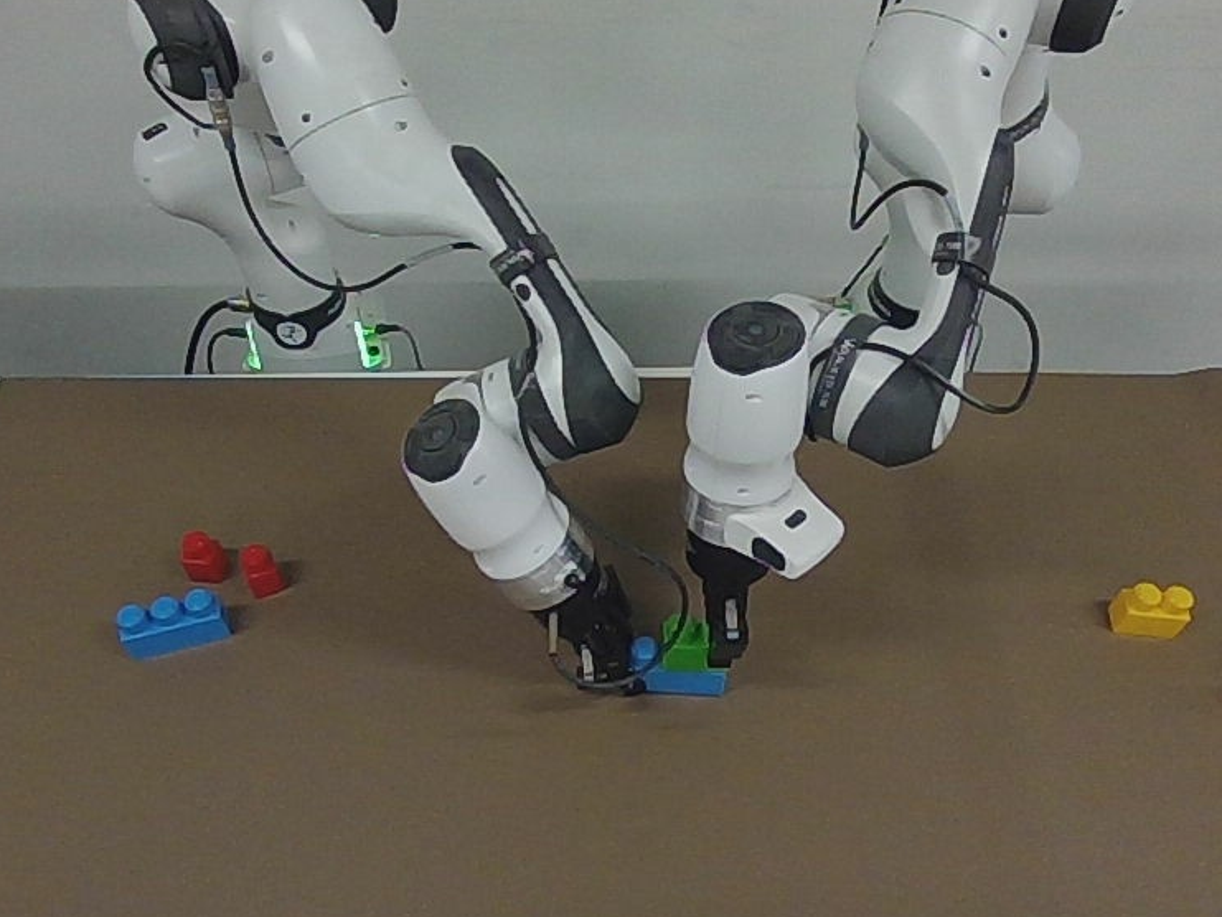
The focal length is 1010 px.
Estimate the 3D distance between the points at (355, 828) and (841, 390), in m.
0.563
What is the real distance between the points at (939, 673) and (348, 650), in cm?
59.0
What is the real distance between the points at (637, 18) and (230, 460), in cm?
92.0
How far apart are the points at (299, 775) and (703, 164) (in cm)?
125.3
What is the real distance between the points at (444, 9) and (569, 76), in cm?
21.1
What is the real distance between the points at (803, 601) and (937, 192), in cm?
43.3
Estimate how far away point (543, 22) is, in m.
1.511
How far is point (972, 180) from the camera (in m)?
0.736
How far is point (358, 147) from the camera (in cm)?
75.0
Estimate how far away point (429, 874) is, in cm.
88.1
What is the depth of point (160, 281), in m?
1.857
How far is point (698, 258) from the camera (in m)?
1.882
